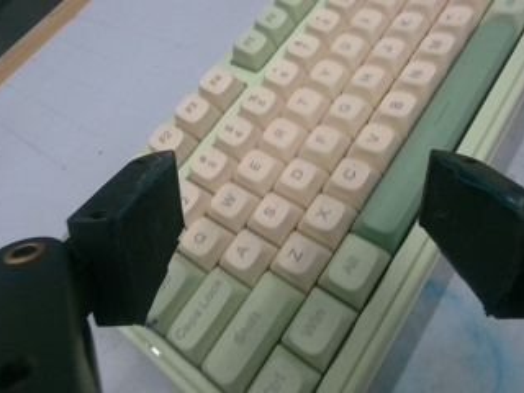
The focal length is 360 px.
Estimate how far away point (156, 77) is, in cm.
25.5
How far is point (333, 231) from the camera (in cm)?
13.0
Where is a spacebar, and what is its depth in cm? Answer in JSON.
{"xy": [383, 223], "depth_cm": 12.7}
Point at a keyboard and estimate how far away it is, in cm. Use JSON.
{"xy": [354, 85], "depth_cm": 15.9}
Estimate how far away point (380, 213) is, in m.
0.129
